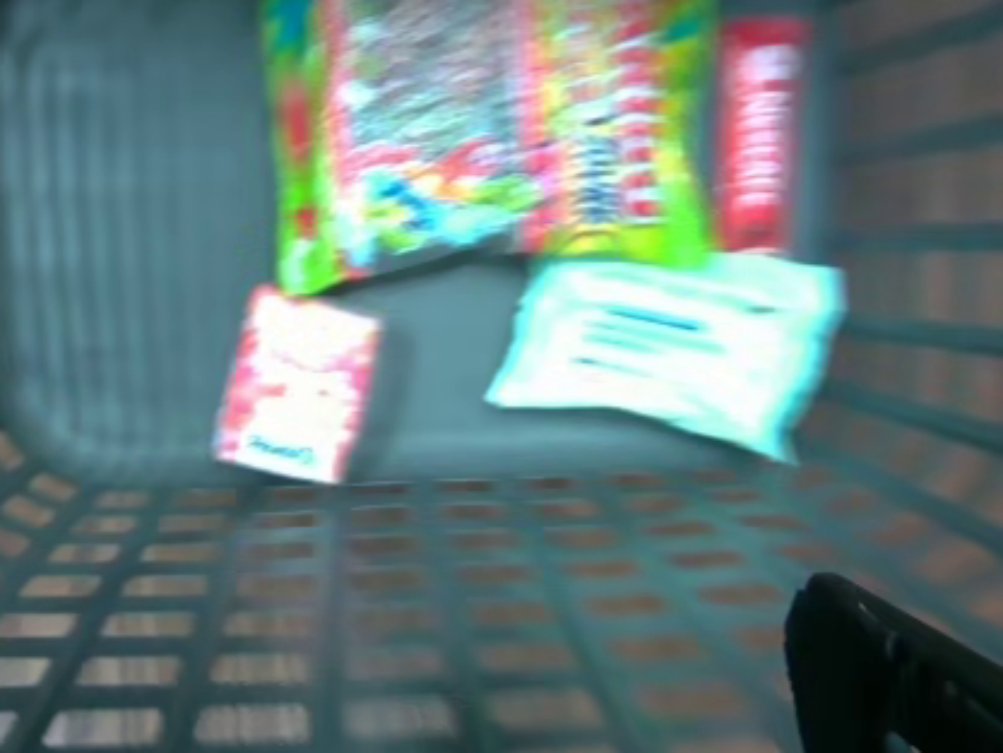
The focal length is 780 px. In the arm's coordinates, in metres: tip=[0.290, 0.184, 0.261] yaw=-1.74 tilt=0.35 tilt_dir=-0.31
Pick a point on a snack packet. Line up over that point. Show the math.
Snack packet: pixel (297, 395)
Going straight down, the gripper lands at: (360, 371)
Offset right in the picture ~ -0.025 m
Offset up in the picture ~ -0.010 m
Picture right, in the arm's axes = (cos(yaw), sin(yaw)) = (cos(-1.74), sin(-1.74)) = (-0.168, -0.986)
Picture up, in the arm's axes = (-sin(yaw), cos(yaw)) = (0.986, -0.168)
Move = offset right * picture right + offset up * picture up = -0.025 * (-0.168, -0.986) + (-0.010) * (0.986, -0.168) = (-0.006, 0.026) m
Target = tip + move = (0.290, 0.184) + (-0.006, 0.026) = (0.284, 0.210) m
Distance to move = sqrt((-0.006)**2 + 0.026**2) = 0.027 m
Lined up before moving (within 0.02 m)? 0.027 >= 0.02, so no
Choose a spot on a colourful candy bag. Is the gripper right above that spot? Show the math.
Colourful candy bag: pixel (482, 66)
Going straight down, the gripper lands at: (360, 371)
Offset right in the picture ~ 0.046 m
Offset up in the picture ~ 0.117 m
Picture right, in the arm's axes = (cos(yaw), sin(yaw)) = (cos(-1.74), sin(-1.74)) = (-0.168, -0.986)
Picture up, in the arm's axes = (-sin(yaw), cos(yaw)) = (0.986, -0.168)
Move = offset right * picture right + offset up * picture up = 0.046 * (-0.168, -0.986) + 0.117 * (0.986, -0.168) = (0.108, -0.065) m
Target = tip + move = (0.290, 0.184) + (0.108, -0.065) = (0.398, 0.119) m
Distance to move = sqrt(0.108**2 + (-0.065)**2) = 0.126 m
Lined up (within 0.02 m)? 0.126 >= 0.02, so no
